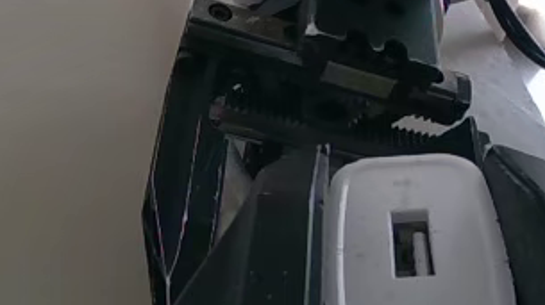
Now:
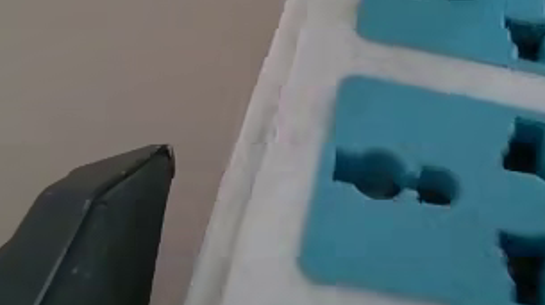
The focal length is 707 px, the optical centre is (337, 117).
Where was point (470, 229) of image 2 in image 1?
moved
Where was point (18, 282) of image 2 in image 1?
on the gripper
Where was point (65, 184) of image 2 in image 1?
on the gripper
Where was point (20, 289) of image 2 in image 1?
on the gripper
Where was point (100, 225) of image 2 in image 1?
on the gripper
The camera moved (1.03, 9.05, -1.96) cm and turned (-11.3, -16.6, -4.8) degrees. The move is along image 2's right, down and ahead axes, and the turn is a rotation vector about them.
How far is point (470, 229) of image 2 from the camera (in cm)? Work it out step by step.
Match in image 1: it moved, so can't triangulate
Depth by eye ≈ 8.7 cm
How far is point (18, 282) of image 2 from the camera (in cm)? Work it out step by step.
Match in image 1: it moves with the camera, so can't triangulate
Depth by eye ≈ 6.4 cm
